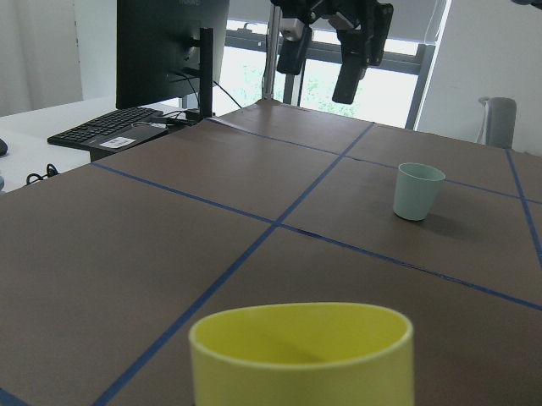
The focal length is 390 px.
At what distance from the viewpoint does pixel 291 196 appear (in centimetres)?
74.9

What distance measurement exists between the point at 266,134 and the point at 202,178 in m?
0.312

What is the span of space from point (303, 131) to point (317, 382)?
100.4 centimetres

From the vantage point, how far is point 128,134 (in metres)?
1.011

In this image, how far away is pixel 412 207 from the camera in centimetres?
68.5

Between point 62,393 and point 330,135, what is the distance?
89.7 cm

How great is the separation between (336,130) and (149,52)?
1.756 ft

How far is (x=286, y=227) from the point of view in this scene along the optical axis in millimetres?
636

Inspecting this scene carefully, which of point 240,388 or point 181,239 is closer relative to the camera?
point 240,388

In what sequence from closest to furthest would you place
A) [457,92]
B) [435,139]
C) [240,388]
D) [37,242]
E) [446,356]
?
[240,388] < [446,356] < [37,242] < [435,139] < [457,92]

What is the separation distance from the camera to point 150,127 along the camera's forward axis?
3.522 feet

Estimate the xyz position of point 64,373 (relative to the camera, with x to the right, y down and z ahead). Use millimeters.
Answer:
(-183, 150, 348)

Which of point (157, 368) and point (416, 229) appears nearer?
point (157, 368)

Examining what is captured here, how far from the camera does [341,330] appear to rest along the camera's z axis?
0.525ft

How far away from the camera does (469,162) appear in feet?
3.344

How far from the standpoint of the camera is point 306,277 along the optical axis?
20.87 inches

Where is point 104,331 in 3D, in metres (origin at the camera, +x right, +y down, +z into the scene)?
(-0.169, 0.128, 0.398)

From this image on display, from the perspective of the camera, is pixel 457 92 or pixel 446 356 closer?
pixel 446 356

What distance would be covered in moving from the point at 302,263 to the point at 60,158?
662 millimetres

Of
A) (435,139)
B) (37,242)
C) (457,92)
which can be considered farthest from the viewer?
(457,92)

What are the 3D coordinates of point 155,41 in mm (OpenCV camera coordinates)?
(-279, -394, 949)

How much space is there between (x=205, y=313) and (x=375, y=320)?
0.311 metres

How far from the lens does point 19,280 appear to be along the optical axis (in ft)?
1.480
